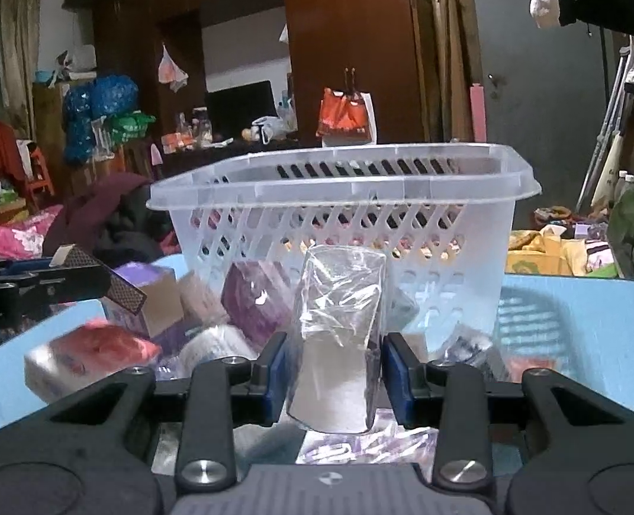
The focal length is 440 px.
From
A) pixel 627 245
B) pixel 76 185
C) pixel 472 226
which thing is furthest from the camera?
pixel 76 185

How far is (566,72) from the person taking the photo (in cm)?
213.8

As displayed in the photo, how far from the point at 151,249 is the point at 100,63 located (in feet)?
10.270

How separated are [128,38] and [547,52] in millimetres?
3072

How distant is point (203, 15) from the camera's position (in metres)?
2.911

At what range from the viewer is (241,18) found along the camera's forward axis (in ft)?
10.093

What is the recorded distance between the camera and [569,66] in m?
2.113

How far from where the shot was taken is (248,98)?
9.919 ft

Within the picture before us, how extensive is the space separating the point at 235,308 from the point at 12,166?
3358 mm

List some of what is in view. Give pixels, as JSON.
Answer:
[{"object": "clear plastic-wrapped packet", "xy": [337, 345]}]

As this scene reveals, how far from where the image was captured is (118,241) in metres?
1.092

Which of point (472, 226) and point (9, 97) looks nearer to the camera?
point (472, 226)

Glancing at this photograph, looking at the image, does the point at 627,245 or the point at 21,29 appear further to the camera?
the point at 21,29

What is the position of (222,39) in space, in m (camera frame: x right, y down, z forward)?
(-0.782, -1.750, 3.218)

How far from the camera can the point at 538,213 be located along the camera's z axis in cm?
156.2

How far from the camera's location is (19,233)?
1.508m

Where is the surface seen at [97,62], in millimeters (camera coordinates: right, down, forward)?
(-1941, -1672, 3250)

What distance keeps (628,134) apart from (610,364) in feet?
5.200
